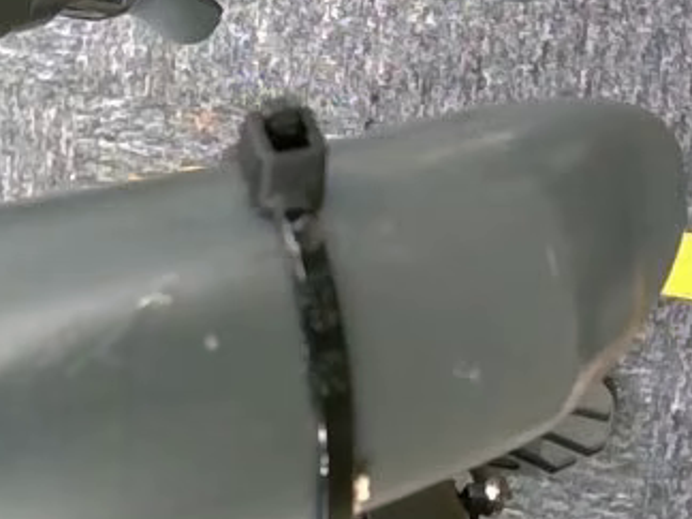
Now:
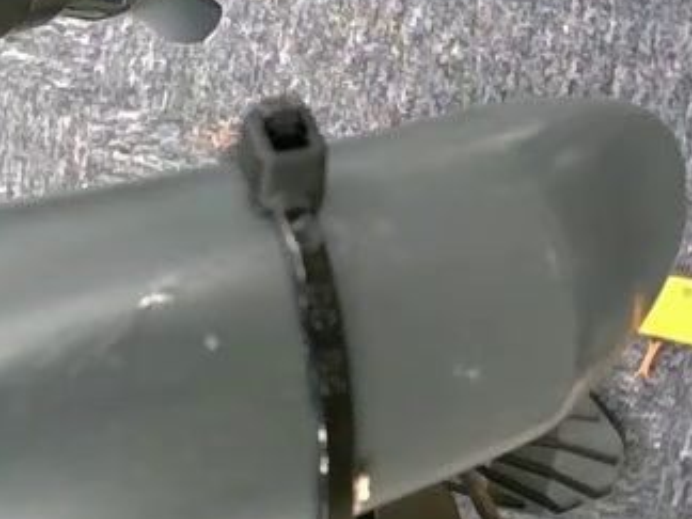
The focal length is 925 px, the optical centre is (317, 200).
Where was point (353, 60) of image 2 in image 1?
[330, 36]
